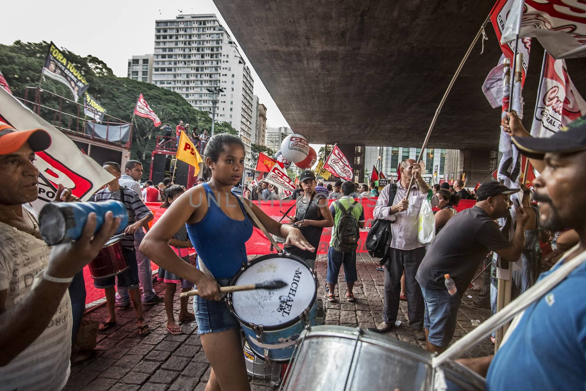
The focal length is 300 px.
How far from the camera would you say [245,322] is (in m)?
1.73

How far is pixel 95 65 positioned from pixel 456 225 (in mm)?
49273

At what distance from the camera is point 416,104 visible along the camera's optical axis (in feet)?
50.8

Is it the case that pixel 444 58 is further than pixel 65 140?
Yes

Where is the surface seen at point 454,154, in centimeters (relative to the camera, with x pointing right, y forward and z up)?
(1748, 3324, 445)

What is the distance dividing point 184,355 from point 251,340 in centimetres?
213

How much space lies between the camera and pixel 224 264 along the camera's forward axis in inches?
78.6

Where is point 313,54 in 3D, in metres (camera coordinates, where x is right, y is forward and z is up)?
(0.71, 10.73, 5.03)

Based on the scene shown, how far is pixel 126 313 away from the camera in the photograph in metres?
4.54

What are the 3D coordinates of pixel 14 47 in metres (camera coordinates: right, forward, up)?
(-28.48, 29.62, 15.09)

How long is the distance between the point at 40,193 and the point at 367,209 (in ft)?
26.0

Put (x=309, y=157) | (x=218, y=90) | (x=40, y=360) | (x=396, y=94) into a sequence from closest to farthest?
(x=40, y=360)
(x=309, y=157)
(x=396, y=94)
(x=218, y=90)

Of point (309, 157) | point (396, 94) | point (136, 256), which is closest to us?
point (136, 256)

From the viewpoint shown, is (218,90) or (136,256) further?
(218,90)

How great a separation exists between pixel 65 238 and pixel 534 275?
524cm

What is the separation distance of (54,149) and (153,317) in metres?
2.96

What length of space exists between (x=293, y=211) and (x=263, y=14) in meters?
5.72

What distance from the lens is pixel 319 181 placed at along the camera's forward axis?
10.5 metres

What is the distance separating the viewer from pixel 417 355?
1.01m

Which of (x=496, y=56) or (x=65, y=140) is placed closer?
(x=65, y=140)

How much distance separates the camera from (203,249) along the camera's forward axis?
77.1 inches

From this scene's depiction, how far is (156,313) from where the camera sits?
460 centimetres

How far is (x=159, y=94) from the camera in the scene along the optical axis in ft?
156
